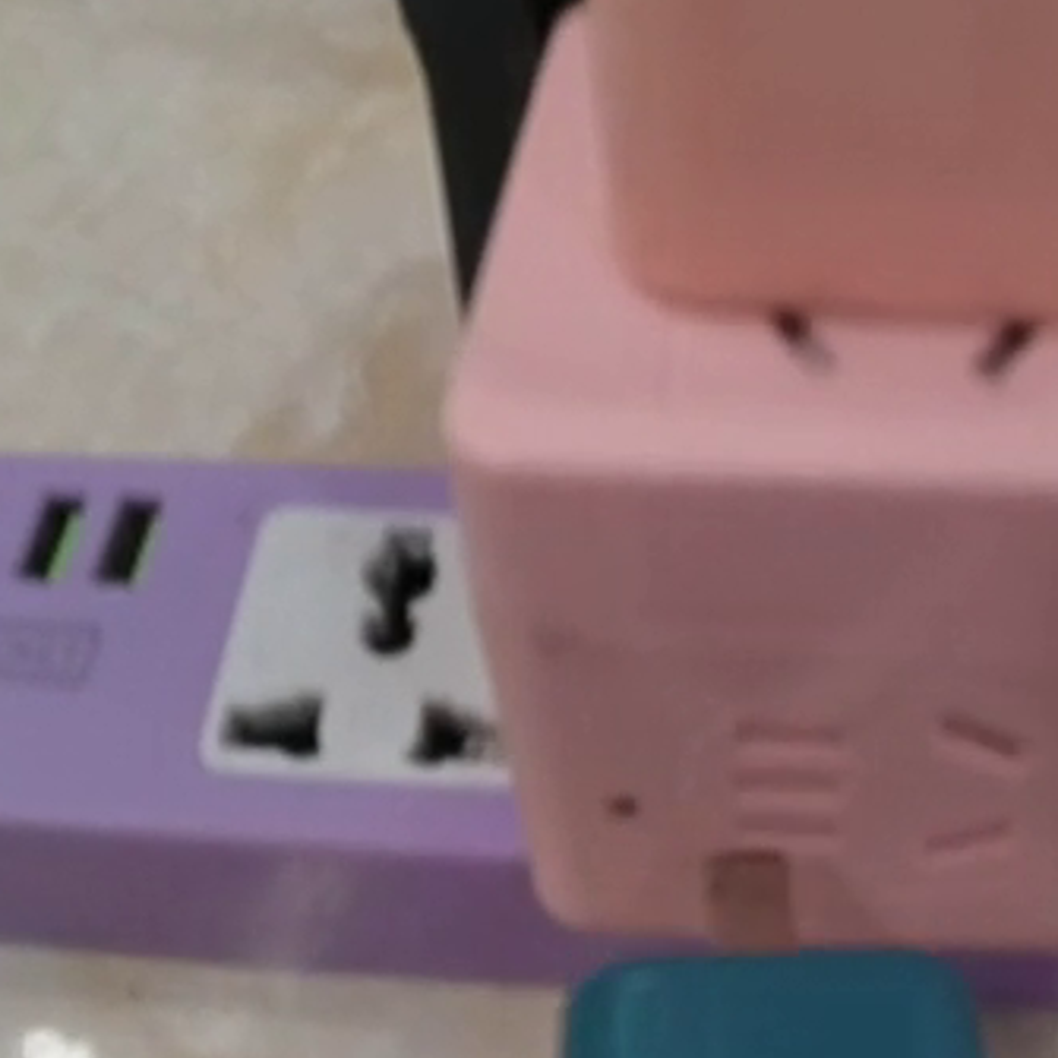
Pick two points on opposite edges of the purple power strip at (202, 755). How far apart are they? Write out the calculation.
Real span ≈ 5.5 cm
Edges: (194, 955), (216, 466)
Span in the image = sqrt((216 - 194)^2 + (955 - 466)^2) = 489 px
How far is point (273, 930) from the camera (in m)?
0.164
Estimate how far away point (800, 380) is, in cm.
10.1
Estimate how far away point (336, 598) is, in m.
0.167
